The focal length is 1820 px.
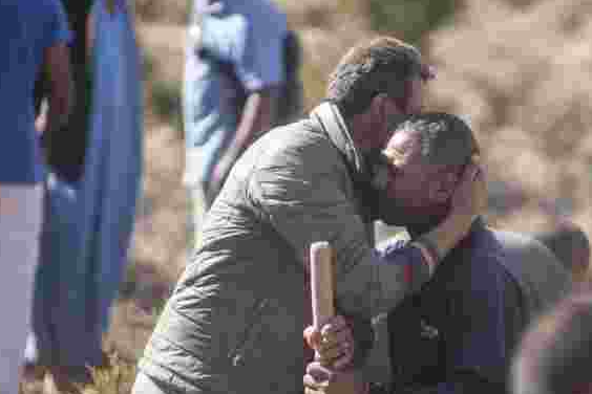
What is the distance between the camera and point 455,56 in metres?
23.9

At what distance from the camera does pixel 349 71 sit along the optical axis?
395 cm

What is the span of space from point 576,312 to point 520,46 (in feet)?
72.9

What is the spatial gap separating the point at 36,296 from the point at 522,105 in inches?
592

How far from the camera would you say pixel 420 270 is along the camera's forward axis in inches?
150

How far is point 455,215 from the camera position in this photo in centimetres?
387

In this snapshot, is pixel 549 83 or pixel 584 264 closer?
pixel 584 264

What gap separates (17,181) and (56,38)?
1.72 feet

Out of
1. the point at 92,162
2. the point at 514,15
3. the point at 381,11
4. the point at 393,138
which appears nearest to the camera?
the point at 393,138

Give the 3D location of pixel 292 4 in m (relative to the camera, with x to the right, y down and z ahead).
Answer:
(-0.05, -2.50, 23.74)

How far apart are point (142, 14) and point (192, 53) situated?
584 inches

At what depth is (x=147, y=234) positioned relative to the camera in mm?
14103

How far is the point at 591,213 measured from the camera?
16666 millimetres

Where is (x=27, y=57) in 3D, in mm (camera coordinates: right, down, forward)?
(-925, -484, 6362)

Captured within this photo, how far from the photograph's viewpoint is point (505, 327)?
400cm

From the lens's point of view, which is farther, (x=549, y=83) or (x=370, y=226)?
(x=549, y=83)

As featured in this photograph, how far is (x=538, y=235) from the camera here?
17.5ft

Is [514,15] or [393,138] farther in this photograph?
[514,15]

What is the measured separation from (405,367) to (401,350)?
0.04 meters

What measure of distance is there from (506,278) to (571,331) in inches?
53.1

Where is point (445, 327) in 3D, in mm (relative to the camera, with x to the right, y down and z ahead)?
(320, 280, 3898)

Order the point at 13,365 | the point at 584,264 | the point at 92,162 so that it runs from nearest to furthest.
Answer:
1. the point at 584,264
2. the point at 13,365
3. the point at 92,162

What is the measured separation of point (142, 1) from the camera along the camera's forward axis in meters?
22.7
